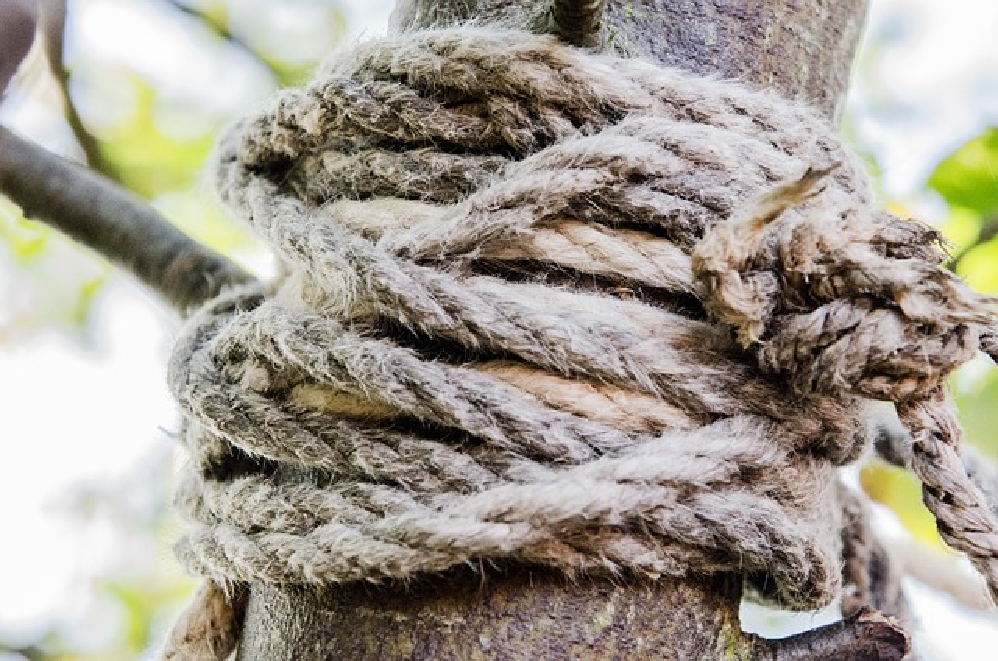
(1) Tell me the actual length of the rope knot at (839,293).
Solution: Around 5.0cm
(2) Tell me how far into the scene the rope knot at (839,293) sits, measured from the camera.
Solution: Around 26.7cm
